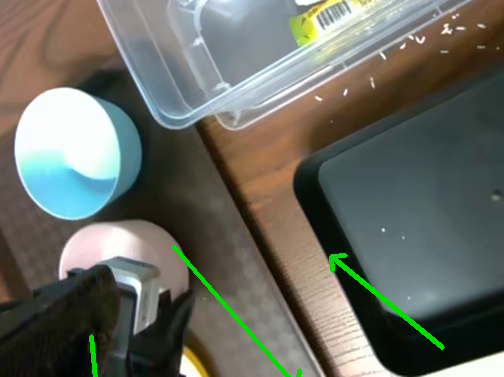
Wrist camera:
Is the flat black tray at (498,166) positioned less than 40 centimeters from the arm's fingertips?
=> yes
